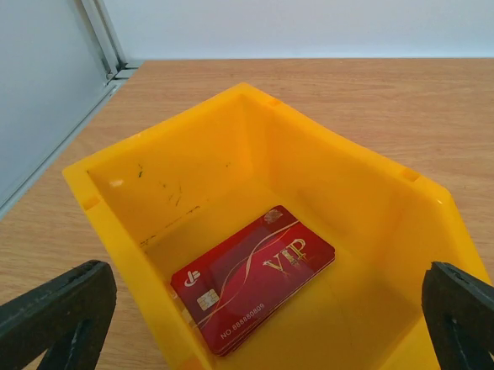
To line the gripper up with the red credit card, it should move 2 cm left and 7 cm down.
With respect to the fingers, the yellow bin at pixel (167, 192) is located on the left.
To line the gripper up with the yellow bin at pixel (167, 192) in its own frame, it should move 6 cm left and 3 cm down.
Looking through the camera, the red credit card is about 19 cm away.
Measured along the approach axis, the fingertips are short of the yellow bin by 10 cm.
